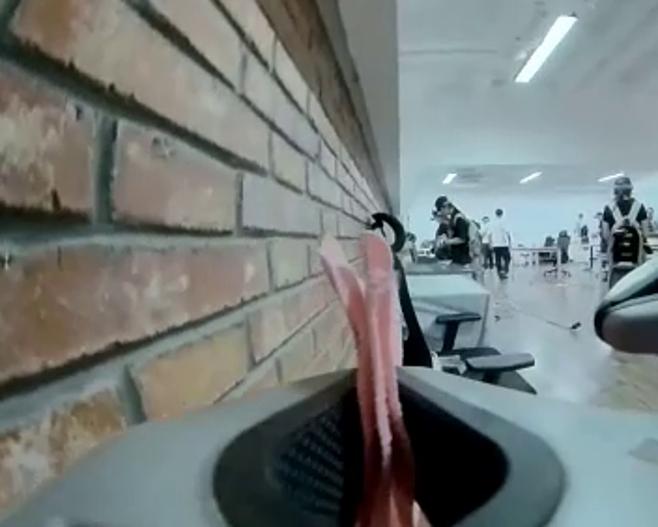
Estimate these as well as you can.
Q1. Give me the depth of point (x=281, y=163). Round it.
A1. Roughly 31 centimetres.

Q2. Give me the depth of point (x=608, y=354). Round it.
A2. Roughly 175 centimetres.

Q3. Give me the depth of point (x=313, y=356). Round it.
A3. Roughly 41 centimetres.

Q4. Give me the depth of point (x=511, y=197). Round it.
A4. Roughly 380 centimetres.

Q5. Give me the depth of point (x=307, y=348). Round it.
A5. Roughly 39 centimetres.

